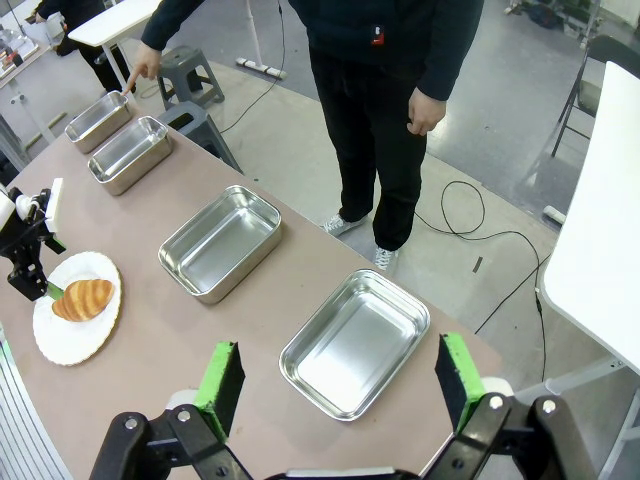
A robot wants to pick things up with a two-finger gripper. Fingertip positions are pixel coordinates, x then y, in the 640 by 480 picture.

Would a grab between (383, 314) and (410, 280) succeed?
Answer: Yes

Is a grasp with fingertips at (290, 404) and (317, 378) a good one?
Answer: Yes

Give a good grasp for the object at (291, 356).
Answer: [[383, 358], [419, 362]]

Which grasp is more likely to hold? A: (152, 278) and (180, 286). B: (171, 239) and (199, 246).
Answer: B

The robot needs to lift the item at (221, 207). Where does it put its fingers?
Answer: [[251, 220], [273, 200]]

